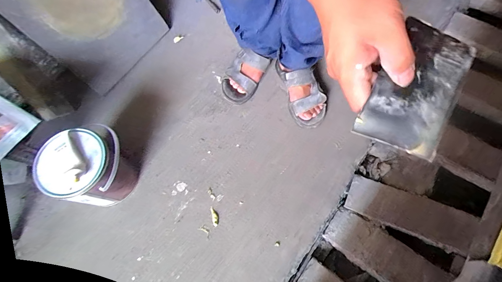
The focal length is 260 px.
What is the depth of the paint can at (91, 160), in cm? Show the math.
Opposite edges: (31, 171), (138, 172)
True size ≈ 25.9 cm
Apparent size = sqrt((138 - 31)^2 + (172 - 171)^2) = 107 px
Depth = focal length * true size / apparent size = 260 * 25.9 / 107 = 62.9 cm
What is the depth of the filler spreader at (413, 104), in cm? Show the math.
Opposite edges: (438, 29), (391, 146)
True size ≈ 11.6 cm
Apparent size = sqrt((438 - 391)^2 + (146 - 29)^2) = 126 px
Depth = focal length * true size / apparent size = 260 * 11.6 / 126 = 23.9 cm
